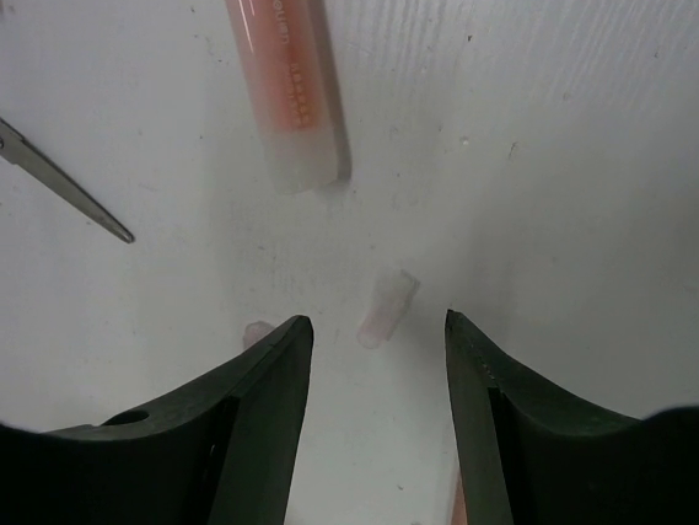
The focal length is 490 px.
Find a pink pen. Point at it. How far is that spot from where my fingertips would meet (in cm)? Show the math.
Where the fingertips would meet: at (378, 323), depth ≈ 14.9 cm
Pink pen: at (284, 79), depth ≈ 13.2 cm
Ahead = object depth − fingertip depth = 13.2 − 14.9 = -1.7 cm
Right of the fingertips ≈ -2.5 cm
Down from the fingertips ≈ -6.9 cm
Distance = √(ahead² + right² + down²) = √((-1.7)² + (-2.5)² + (-6.9)²) = 7.5 cm
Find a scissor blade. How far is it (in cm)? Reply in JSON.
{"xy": [64, 185], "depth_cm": 20.9}
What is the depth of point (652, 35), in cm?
11.3
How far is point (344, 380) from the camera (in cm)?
20.5
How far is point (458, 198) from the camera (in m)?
0.15
